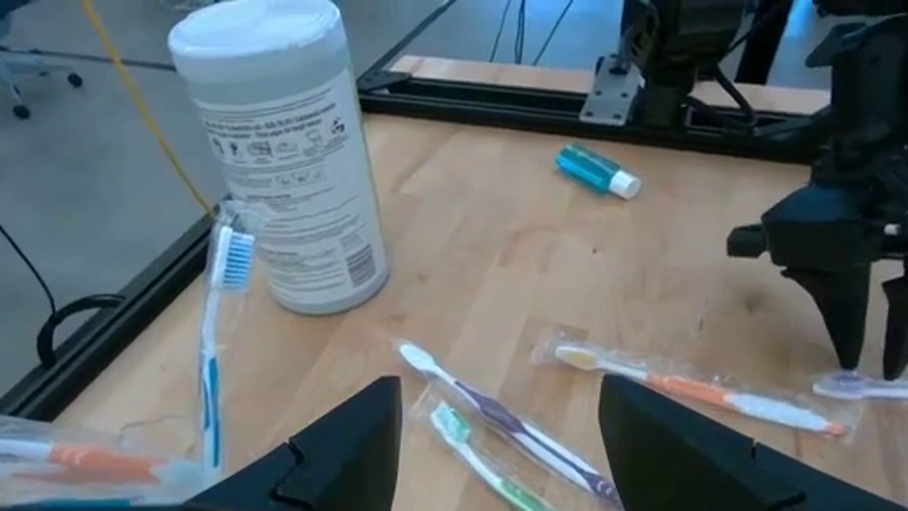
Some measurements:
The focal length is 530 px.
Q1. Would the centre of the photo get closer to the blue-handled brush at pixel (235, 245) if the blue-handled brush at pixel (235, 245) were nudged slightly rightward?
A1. yes

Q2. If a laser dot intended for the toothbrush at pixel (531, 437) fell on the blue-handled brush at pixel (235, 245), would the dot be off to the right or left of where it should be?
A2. left

